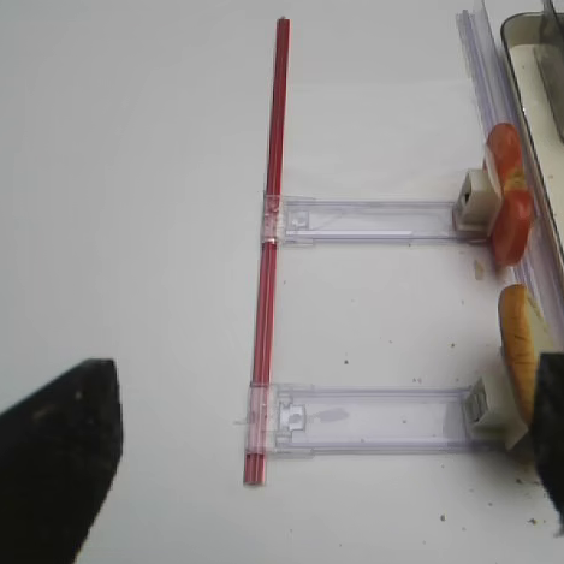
Is the tomato slice near 510,231 less than 140 millimetres from the gripper's fingertips?
A. No
B. Yes
Answer: A
